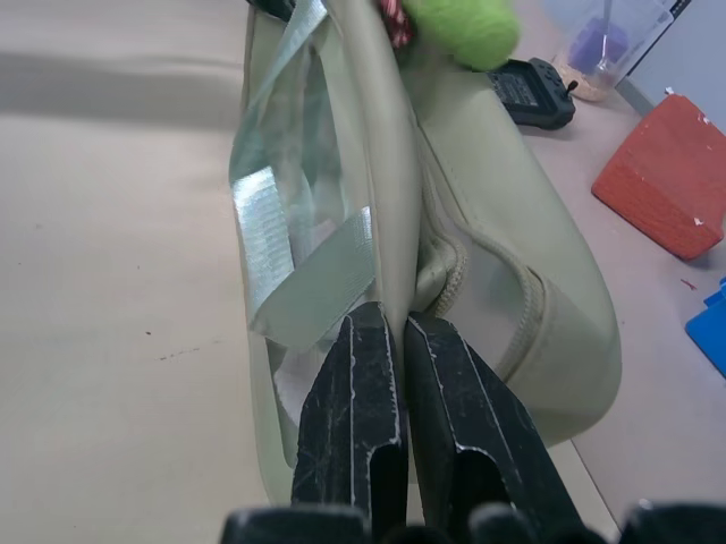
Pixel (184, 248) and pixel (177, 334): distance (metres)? 0.057
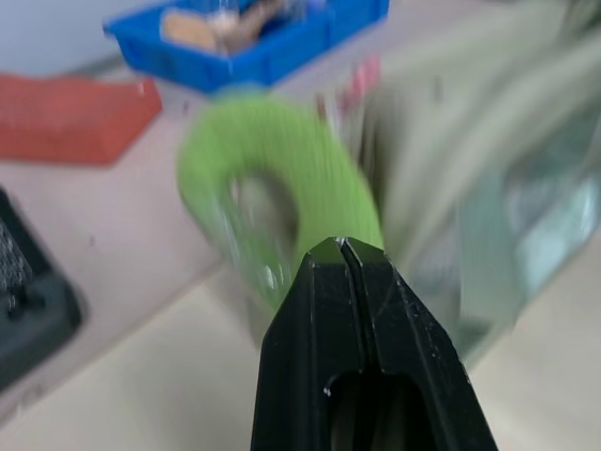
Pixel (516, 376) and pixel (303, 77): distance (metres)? 0.410
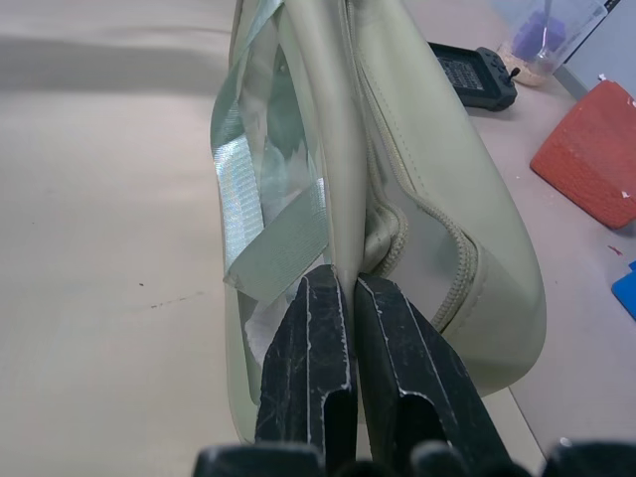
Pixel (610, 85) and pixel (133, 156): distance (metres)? 0.616
